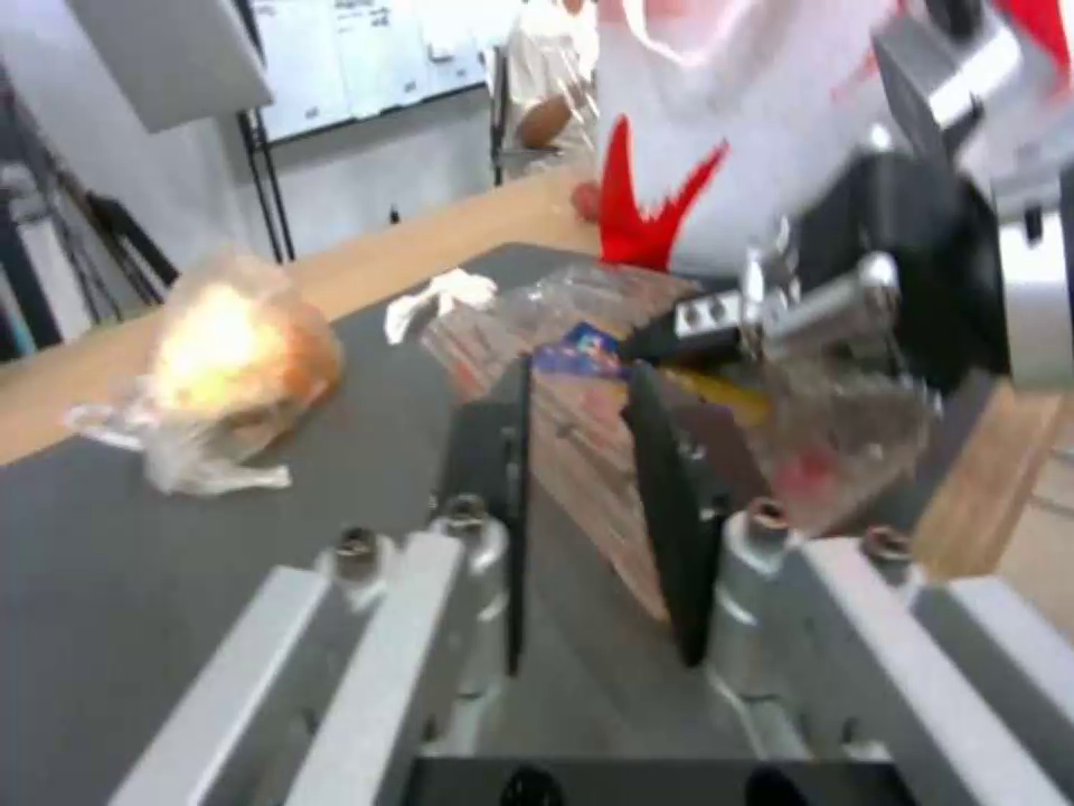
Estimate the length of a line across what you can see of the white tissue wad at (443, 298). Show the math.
Actual size ≈ 7.9 cm
Edges: (384, 324), (491, 278)
Size in pixels = √((491 − 384)² + (324 − 278)²) = 116 px
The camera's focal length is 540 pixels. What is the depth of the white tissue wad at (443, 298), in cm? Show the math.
Depth = focal length × actual size / size in pixels = 540 × 7.9 / 116 = 36.8 cm
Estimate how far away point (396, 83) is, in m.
2.67
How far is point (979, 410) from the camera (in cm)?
19.9
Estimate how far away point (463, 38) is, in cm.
288.1
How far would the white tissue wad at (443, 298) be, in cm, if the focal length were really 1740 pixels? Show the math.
Depth = focal length × actual size / size in pixels = 1740 × 7.9 / 116 = 118.5 cm
